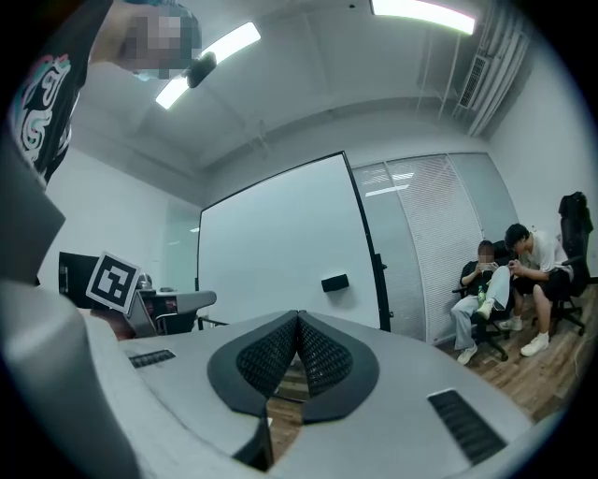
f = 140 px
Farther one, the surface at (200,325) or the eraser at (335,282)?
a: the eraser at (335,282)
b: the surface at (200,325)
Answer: b
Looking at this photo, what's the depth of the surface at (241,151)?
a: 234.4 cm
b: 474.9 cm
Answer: a
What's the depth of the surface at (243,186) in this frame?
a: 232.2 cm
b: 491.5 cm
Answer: a
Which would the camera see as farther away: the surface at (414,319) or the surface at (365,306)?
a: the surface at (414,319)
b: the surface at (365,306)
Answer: a
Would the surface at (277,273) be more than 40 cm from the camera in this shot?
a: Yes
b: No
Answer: a
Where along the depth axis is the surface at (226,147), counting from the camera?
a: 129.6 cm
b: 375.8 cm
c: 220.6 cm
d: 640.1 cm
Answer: c
